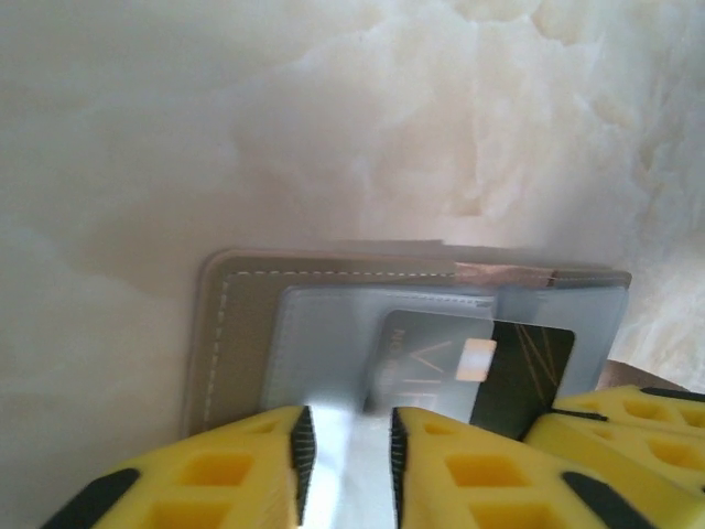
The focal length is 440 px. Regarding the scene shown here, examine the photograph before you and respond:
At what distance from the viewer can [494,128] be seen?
0.101 m

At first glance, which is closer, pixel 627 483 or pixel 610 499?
pixel 610 499

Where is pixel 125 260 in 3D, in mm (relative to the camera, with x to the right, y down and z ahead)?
(-34, -1, 67)

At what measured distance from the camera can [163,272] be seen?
0.070 m

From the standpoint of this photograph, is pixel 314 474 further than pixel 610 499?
Yes

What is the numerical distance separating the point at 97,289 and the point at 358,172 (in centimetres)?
5.0

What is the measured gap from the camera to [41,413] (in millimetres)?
67

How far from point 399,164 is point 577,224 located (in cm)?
7.8

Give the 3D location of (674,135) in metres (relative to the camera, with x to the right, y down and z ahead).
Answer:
(0.116, -0.047, 0.151)

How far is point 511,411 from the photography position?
0.110 m

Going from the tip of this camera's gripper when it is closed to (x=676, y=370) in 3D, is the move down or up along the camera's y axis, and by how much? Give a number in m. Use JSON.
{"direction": "down", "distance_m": 0.027}

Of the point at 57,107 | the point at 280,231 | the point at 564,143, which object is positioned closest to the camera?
the point at 57,107

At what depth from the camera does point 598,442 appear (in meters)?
0.099

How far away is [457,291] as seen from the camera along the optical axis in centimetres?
10.1

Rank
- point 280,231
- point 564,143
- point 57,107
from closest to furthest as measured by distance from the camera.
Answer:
1. point 57,107
2. point 280,231
3. point 564,143

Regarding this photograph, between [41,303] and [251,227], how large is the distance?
1.31 inches

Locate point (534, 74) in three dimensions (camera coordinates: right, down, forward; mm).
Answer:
(45, -46, 102)

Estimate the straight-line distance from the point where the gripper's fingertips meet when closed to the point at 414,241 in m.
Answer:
0.043

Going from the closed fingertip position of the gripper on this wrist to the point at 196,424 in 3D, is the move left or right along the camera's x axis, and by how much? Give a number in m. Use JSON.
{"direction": "left", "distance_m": 0.029}

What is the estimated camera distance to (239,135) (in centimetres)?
6.9

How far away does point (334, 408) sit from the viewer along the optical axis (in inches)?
3.68

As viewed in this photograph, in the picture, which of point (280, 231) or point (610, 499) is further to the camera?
point (280, 231)

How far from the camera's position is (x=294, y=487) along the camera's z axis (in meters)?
0.083

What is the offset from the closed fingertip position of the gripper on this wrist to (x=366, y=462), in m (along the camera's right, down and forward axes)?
(0.004, 0.013, 0.011)

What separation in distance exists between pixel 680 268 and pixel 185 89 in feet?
0.751

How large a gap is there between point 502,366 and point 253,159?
7.7cm
